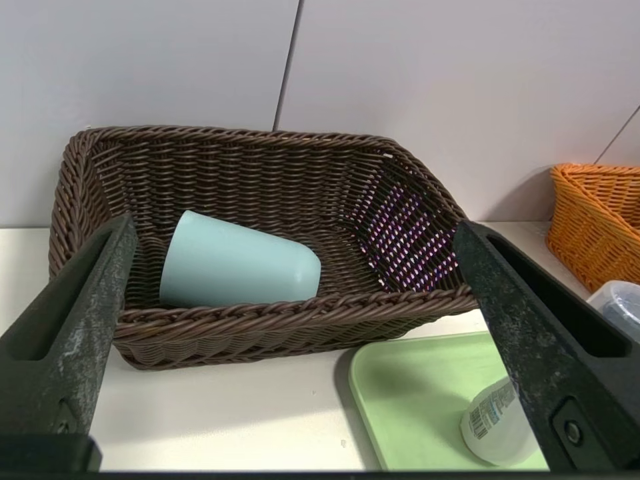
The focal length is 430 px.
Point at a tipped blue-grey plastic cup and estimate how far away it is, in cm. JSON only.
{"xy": [235, 263], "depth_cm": 28.7}
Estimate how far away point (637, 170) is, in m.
0.517
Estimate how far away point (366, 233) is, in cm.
42.5
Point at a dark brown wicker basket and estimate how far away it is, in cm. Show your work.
Location: (249, 159)
Edge pixels: (257, 131), (265, 359)
Apparent size = sqrt((265 - 257)^2 + (359 - 131)^2) = 228 px
Physical size: about 18.9 cm
Distance = focal length * physical size / apparent size = 430 * 18.9 / 228 = 35.6 cm
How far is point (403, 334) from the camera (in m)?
0.345
